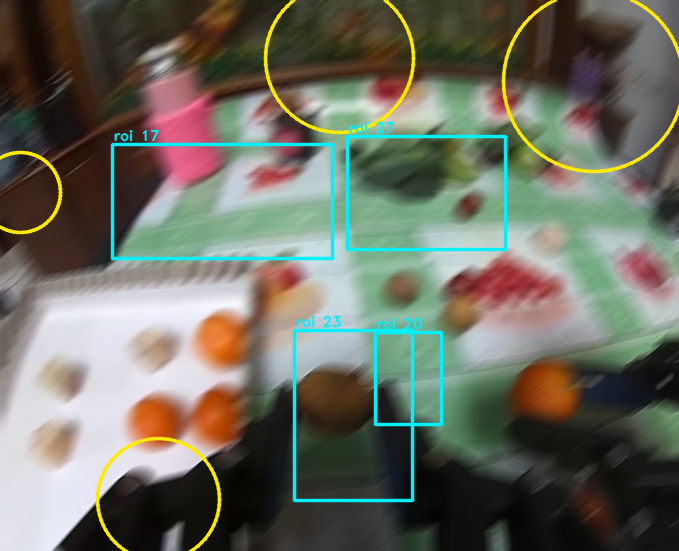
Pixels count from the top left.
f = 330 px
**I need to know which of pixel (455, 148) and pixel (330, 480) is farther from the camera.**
Between pixel (455, 148) and pixel (330, 480), the greater distance from the camera belongs to pixel (455, 148).

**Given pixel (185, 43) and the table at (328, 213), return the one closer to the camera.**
Weighing pixel (185, 43) against the table at (328, 213) for camera distance, the nearer is the table at (328, 213).

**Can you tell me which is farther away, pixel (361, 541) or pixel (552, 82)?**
Of the two, pixel (361, 541) and pixel (552, 82), the farther is pixel (552, 82).

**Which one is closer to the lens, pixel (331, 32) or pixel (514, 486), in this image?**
Between pixel (514, 486) and pixel (331, 32), the nearer to the camera turns out to be pixel (514, 486).

